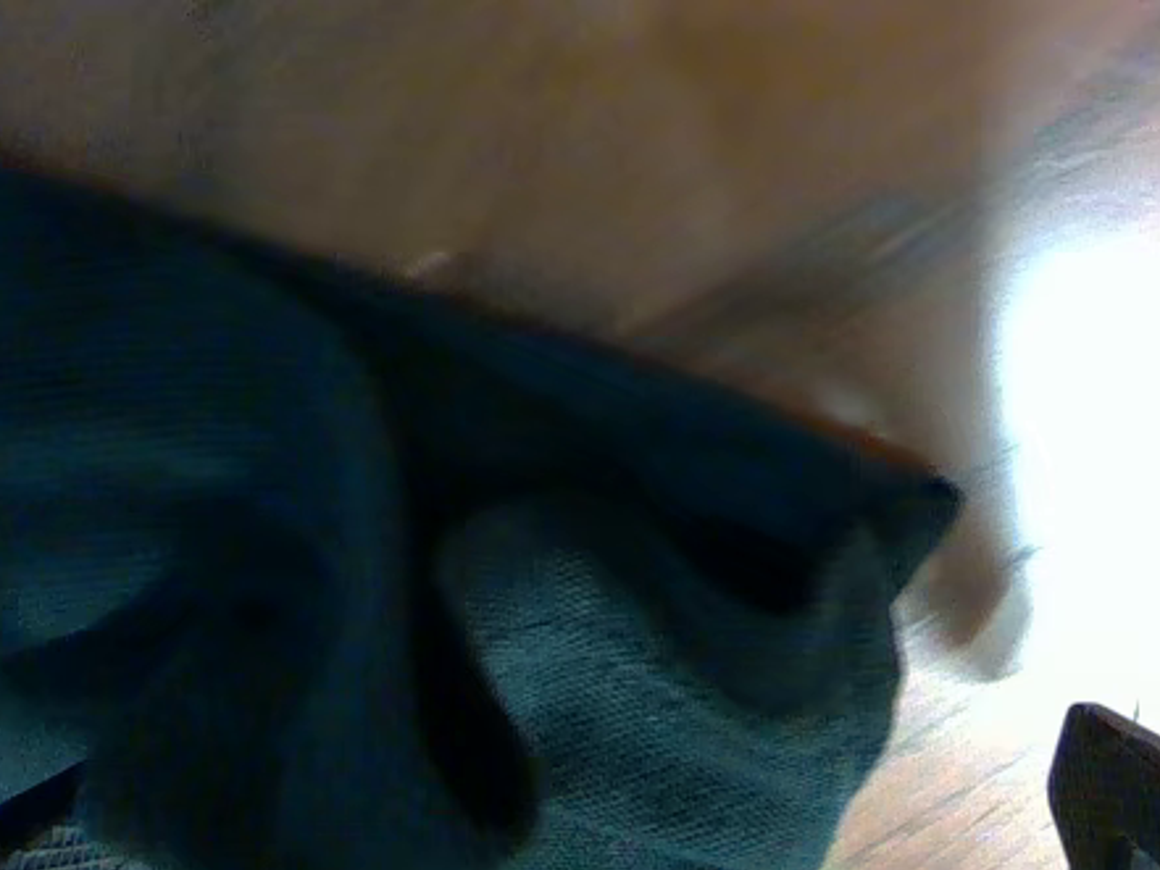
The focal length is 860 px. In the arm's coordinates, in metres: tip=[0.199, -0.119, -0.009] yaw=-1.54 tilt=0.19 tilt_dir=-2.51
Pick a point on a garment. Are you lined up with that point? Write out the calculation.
Garment: at (427, 587)
Spot straight below the gripper: (624, 782)
Offset right in the image: about -0.018 m
Offset up in the image: about 0.031 m
Image right, in the arm's axes = (cos(yaw), sin(yaw)) = (cos(-1.54), sin(-1.54)) = (0.031, -1.000)
Image up, in the arm's axes = (-sin(yaw), cos(yaw)) = (1.000, 0.031)
Move = offset right * image right + offset up * image up = -0.018 * (0.031, -1.000) + 0.031 * (1.000, 0.031) = (0.030, 0.019) m
Goal = tip + move = (0.199, -0.119) + (0.030, 0.019) = (0.229, -0.100) m
Distance to move = sqrt(0.030^2 + 0.019^2) = 0.036 m
Lined up (within 0.02 m)? 0.036 >= 0.02, so no
